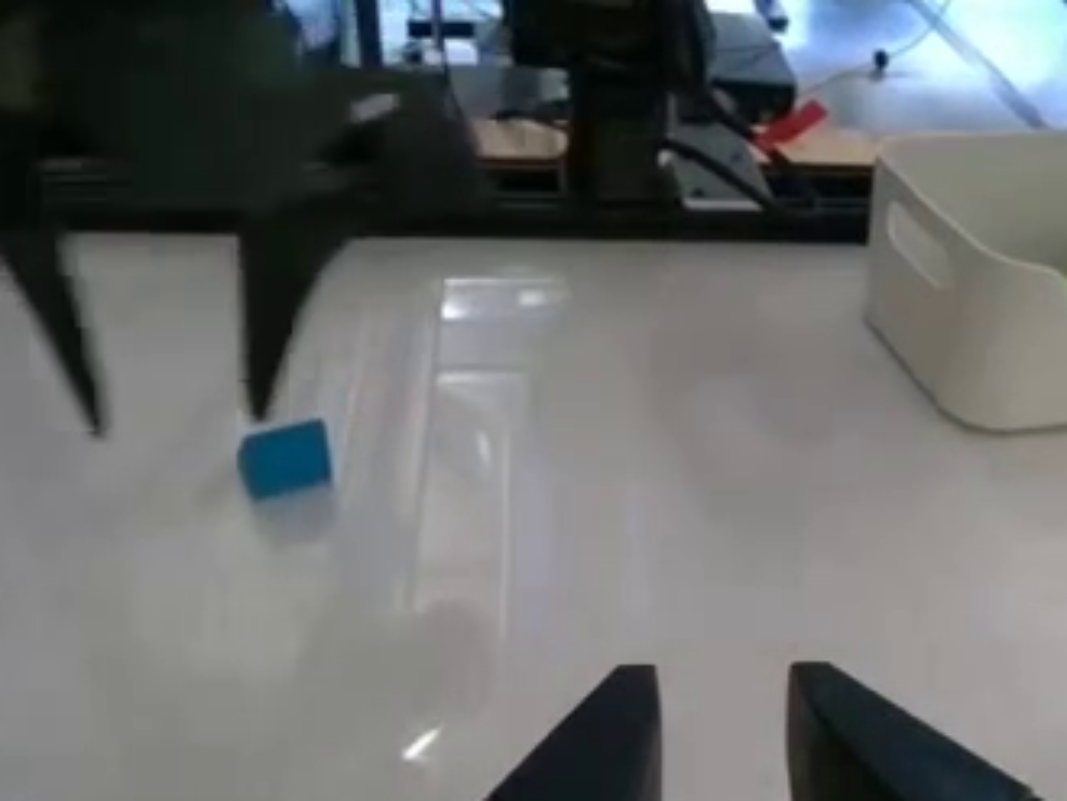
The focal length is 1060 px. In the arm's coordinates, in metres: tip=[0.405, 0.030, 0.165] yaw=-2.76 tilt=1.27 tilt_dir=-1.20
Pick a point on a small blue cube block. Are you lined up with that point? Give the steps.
Small blue cube block: pixel (290, 455)
Going straight down, the gripper lands: below the image
Offset right in the image ≈ -0.136 m
Offset up in the image ≈ 0.252 m
Image right, in the arm's axes = (cos(yaw), sin(yaw)) = (cos(-2.76), sin(-2.76)) = (-0.928, -0.372)
Image up, in the arm's axes = (-sin(yaw), cos(yaw)) = (0.372, -0.928)
Move = offset right × image right + offset up × image up = -0.136 × (-0.928, -0.372) + 0.252 × (0.372, -0.928) = (0.220, -0.183) m
Target = tip + move = (0.405, 0.030) + (0.220, -0.183) = (0.625, -0.153) m
Length of the move = √(0.220² + (-0.183)²) = 0.286 m
Lined up (within 0.02 m)? 0.286 ≥ 0.02, so no
